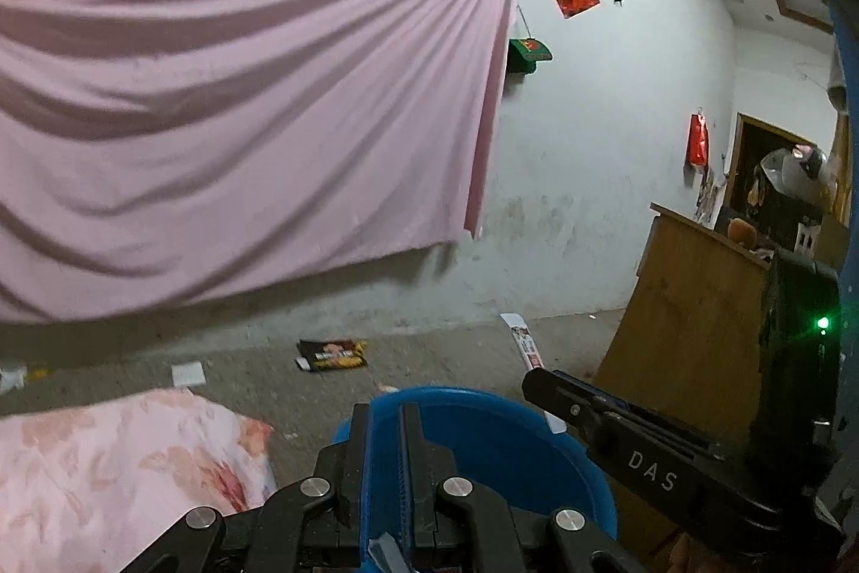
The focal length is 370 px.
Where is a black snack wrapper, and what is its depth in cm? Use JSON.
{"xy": [331, 355], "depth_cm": 119.6}
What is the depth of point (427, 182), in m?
1.02
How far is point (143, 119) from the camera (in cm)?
64.3
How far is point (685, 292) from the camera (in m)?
0.50
